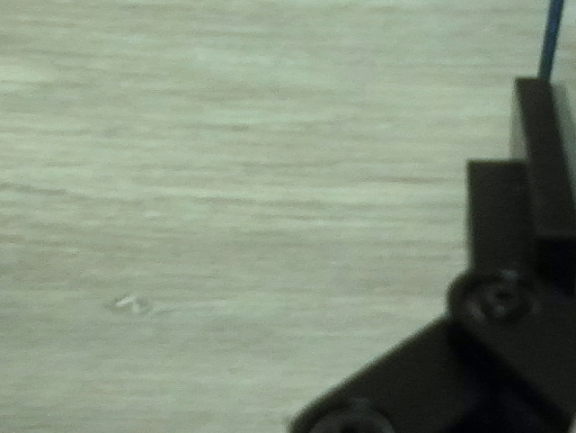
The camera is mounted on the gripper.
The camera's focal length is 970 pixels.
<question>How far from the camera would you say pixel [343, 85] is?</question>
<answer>Close to 0.166 m.</answer>
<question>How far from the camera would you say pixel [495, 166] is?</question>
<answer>Close to 0.134 m.</answer>
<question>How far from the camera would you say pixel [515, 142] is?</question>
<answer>Close to 0.133 m.</answer>
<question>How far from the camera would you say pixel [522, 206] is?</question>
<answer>Close to 0.124 m.</answer>
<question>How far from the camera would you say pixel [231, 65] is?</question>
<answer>Close to 0.164 m.</answer>
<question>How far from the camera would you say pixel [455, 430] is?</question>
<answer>Close to 0.101 m.</answer>
